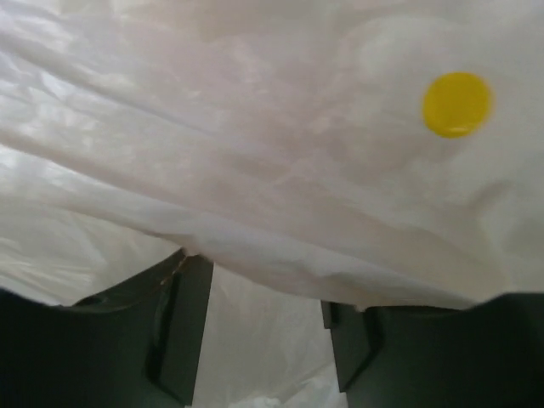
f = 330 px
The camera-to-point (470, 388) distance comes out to 4 centimetres.
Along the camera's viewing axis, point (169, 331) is 9 centimetres out.
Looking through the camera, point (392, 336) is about 6 centimetres away.
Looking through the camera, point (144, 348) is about 7 centimetres away.
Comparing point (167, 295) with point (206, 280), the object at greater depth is point (206, 280).
